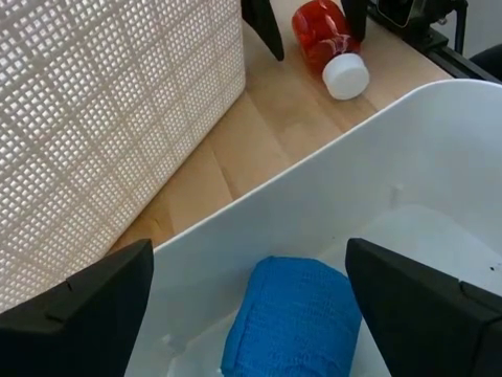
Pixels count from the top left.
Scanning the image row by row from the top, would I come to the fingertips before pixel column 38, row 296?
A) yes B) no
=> A)
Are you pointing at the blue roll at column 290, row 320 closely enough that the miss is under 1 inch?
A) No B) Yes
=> A)
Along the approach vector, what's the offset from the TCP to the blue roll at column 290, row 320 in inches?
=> 0.4 inches.
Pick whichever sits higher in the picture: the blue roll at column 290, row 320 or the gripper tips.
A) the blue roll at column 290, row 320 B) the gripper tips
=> B)
